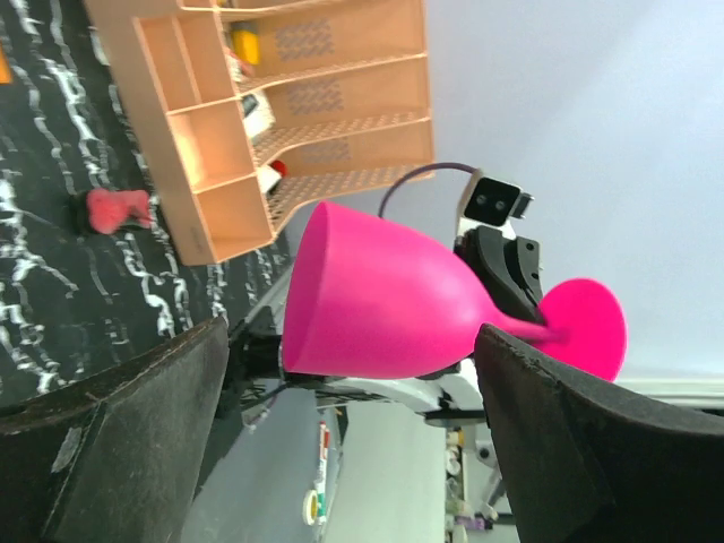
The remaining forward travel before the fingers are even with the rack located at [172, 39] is 0.341 m.
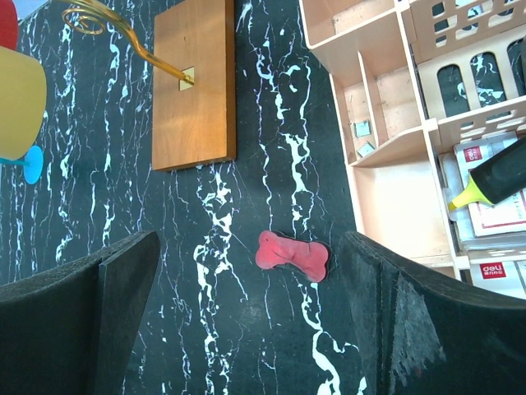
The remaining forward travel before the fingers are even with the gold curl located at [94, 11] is 0.208 m.
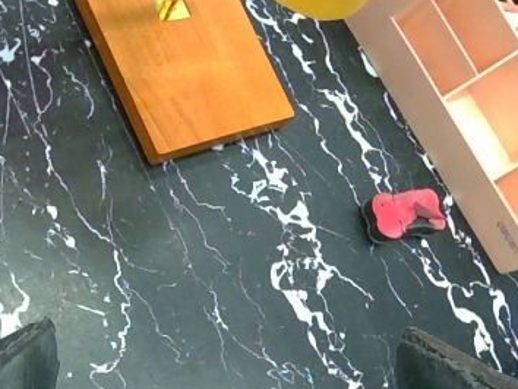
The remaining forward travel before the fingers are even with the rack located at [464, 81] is 0.352 m.
